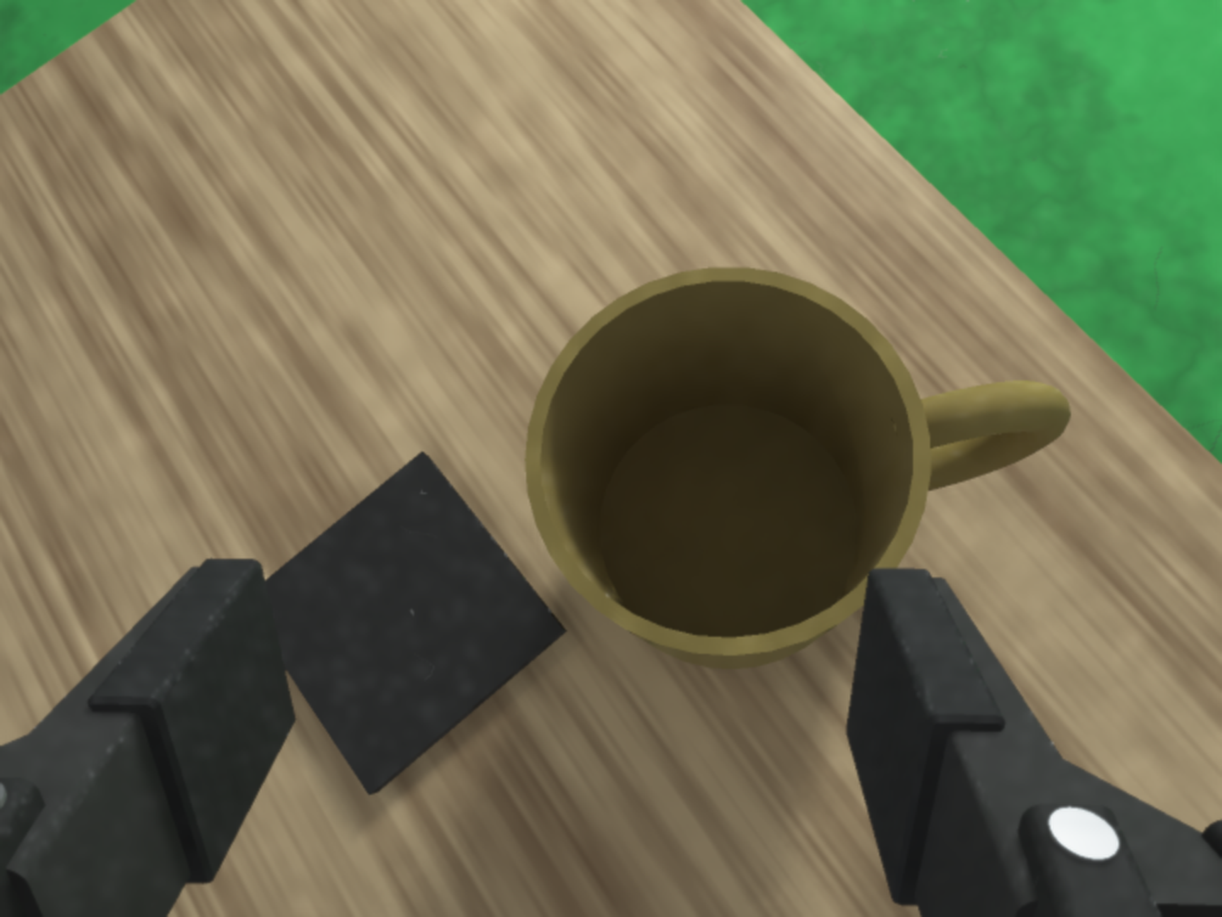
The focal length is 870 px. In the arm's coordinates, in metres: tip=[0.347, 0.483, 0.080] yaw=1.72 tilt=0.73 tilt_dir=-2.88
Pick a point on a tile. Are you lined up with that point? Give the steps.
Tile: pixel (404, 622)
Where the gripper would land if it went straight down: (655, 674)
Gap right in the picture ≈ -0.067 m
Gap up in the picture ≈ 0.012 m
Picture right, in the arm's axes = (cos(yaw), sin(yaw)) = (cos(1.72), sin(1.72)) = (-0.149, 0.989)
Picture up, in the arm's axes = (-sin(yaw), cos(yaw)) = (-0.989, -0.149)
Move = gap right * picture right + gap up * picture up = -0.067 * (-0.149, 0.989) + 0.012 * (-0.989, -0.149) = (-0.002, -0.068) m
Goal = tip + move = (0.347, 0.483) + (-0.002, -0.068) = (0.345, 0.415) m
Distance to move = sqrt((-0.002)^2 + (-0.068)^2) = 0.068 m
Lined up (within 0.02 m)? 0.068 >= 0.02, so no
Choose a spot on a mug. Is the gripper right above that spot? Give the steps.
Mug: pixel (749, 461)
Where the gripper would land if it went straight down: (655, 674)
Gap right in the picture ≈ 0.026 m
Gap up in the picture ≈ 0.056 m
Picture right, in the arm's axes = (cos(yaw), sin(yaw)) = (cos(1.72), sin(1.72)) = (-0.149, 0.989)
Picture up, in the arm's axes = (-sin(yaw), cos(yaw)) = (-0.989, -0.149)
Move = gap right * picture right + gap up * picture up = 0.026 * (-0.149, 0.989) + 0.056 * (-0.989, -0.149) = (-0.059, 0.017) m
Goal = tip + move = (0.347, 0.483) + (-0.059, 0.017) = (0.288, 0.500) m
Distance to move = sqrt((-0.059)^2 + 0.017^2) = 0.061 m
Lined up (within 0.02 m)? 0.061 >= 0.02, so no
